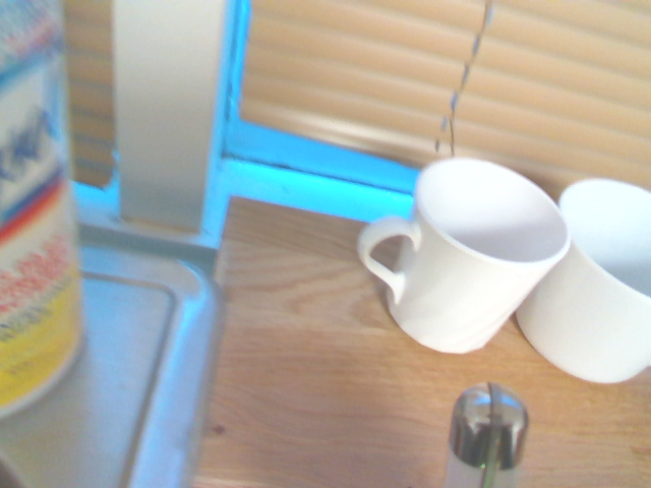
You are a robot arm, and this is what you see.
In this image, the depth of the point at (243, 320) is roughly 32.9 cm.
In this image, the depth of the point at (142, 368) is roughly 29.3 cm.
In this image, the depth of the point at (445, 263) is roughly 30.0 cm.
In this image, the depth of the point at (631, 347) is roughly 33.2 cm.
In this image, the depth of the point at (284, 46) is roughly 40.2 cm.
In this image, the depth of the point at (516, 260) is roughly 34.3 cm.
The point at (525, 112) appears at a camera distance of 43.8 cm.
